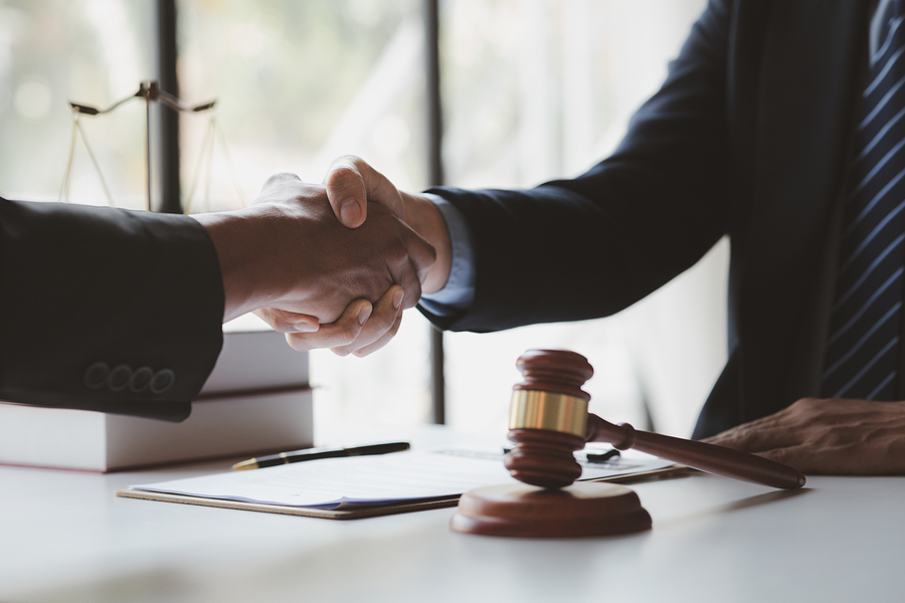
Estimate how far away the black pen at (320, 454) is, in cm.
100.7
